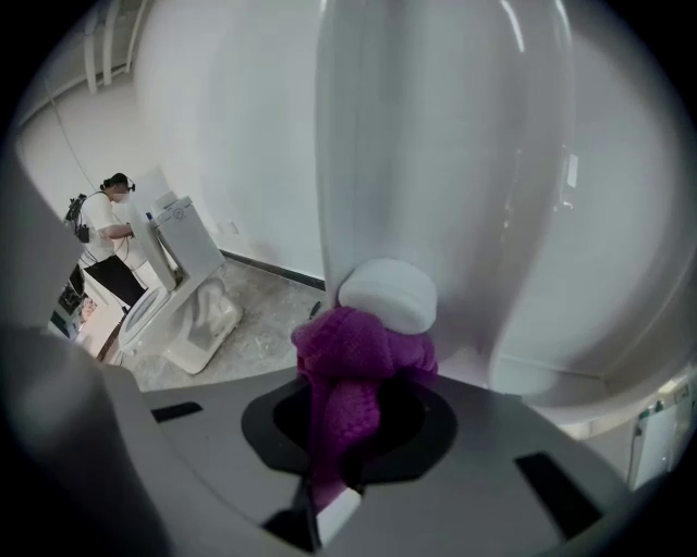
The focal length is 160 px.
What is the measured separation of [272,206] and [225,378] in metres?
0.90

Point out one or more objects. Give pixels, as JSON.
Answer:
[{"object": "toilet seat", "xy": [435, 163]}, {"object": "white oval bumper", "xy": [389, 295]}, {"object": "purple cloth", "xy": [354, 358]}]

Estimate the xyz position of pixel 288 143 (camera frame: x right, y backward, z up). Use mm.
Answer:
(-220, -458, 465)

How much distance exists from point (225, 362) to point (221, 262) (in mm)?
538

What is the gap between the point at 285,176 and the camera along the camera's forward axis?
22.12 inches

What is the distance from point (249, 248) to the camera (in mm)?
1093

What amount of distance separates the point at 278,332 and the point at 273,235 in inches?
20.91

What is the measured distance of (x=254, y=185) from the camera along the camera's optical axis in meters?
0.66

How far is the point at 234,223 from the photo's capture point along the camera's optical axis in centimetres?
96.8

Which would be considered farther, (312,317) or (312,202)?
(312,317)

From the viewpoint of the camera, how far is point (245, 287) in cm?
108.8

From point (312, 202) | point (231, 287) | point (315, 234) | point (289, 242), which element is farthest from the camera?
point (231, 287)

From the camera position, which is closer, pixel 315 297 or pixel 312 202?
pixel 312 202

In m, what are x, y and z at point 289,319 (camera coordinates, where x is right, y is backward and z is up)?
(-0.348, -0.873, -0.239)

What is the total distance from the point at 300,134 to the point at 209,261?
65.6cm

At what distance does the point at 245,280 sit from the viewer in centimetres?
114.5

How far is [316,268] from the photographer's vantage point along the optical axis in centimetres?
87.7

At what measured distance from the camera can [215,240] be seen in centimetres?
136.4
